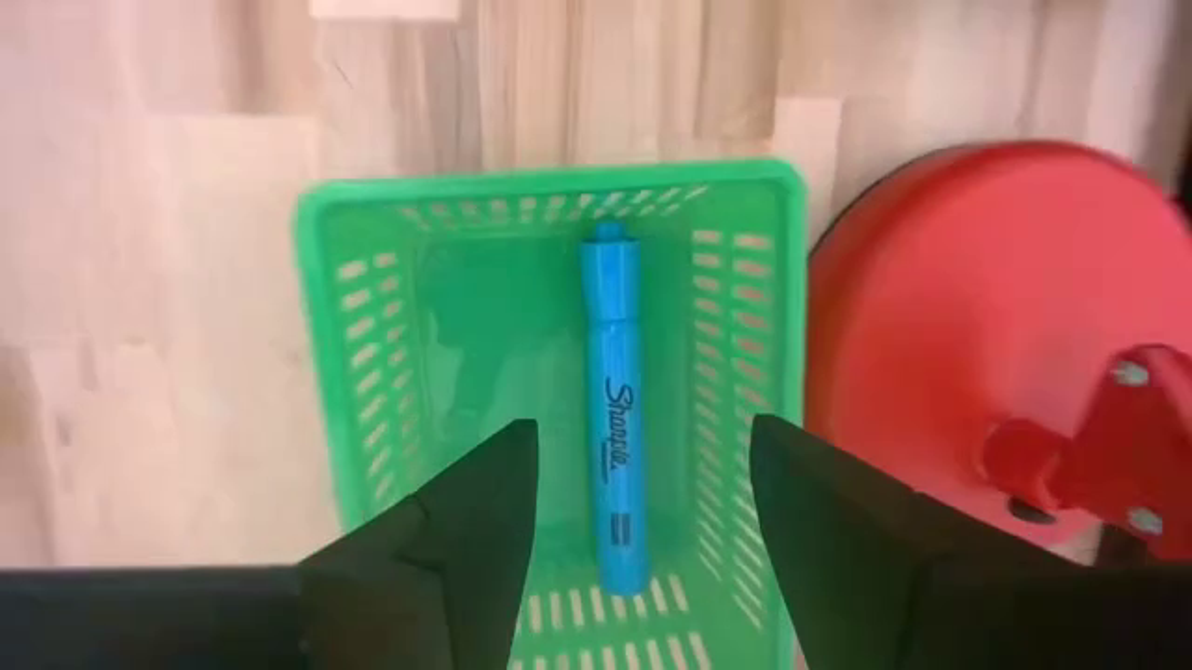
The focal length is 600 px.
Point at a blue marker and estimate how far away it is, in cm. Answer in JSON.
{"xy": [611, 432], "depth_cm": 18.7}
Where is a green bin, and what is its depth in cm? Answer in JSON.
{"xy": [364, 335], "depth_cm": 14.7}
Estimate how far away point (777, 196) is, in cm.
14.2
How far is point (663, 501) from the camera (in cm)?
21.1
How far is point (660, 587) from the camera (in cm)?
20.6
